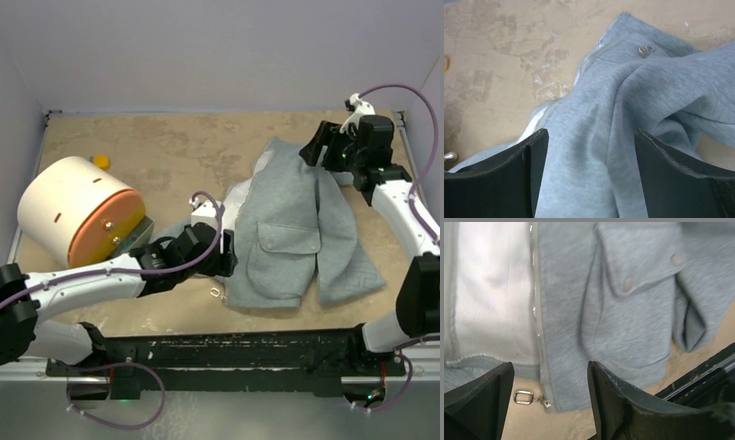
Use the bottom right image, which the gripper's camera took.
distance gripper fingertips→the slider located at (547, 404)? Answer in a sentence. Distance from the claw tips to the slider located at (547, 404) is estimated at 12.3 centimetres.
